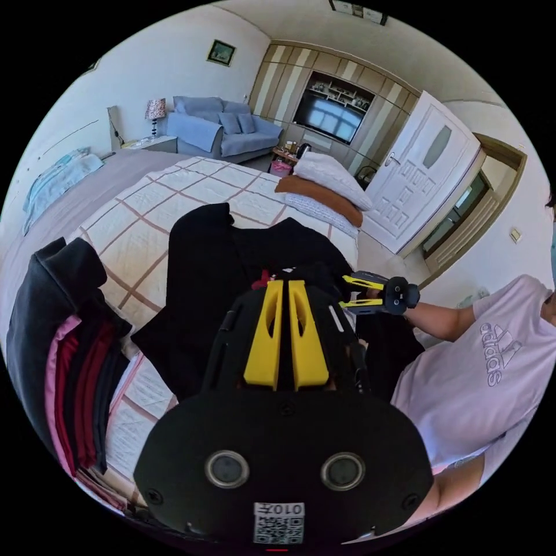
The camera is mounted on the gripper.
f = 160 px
The estimated depth of the surface at (265, 168) from the camera is 194.8 cm.
The estimated depth of the surface at (164, 252) from the camera is 31.4 cm.
The estimated depth of the surface at (234, 375) from the camera is 6.1 cm.
The estimated depth of the surface at (389, 211) from the camera is 158.1 cm.
The estimated depth of the surface at (232, 248) from the camera is 34.9 cm.
The estimated depth of the surface at (180, 391) from the camera is 17.8 cm.
The surface at (194, 227) has a depth from the camera of 33.3 cm.
